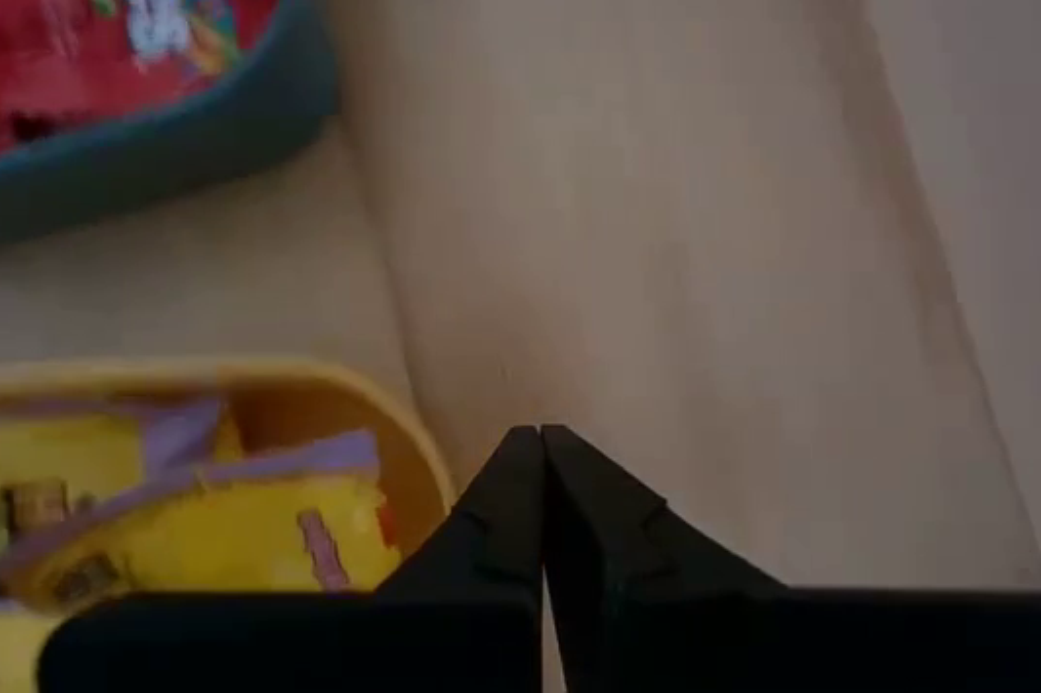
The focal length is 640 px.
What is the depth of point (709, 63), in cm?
16.1
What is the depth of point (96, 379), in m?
0.14
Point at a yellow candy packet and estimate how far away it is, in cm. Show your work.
Pixel: (274, 524)
Edge pixels: (5, 585), (386, 505)
Size in the image = sqrt((386 - 5)^2 + (585 - 505)^2) = 389 px
Actual size: about 8.7 cm
Distance from the camera = focal length * actual size / size in the image = 640 * 8.7 / 389 = 14.3 cm
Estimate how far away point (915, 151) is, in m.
0.16
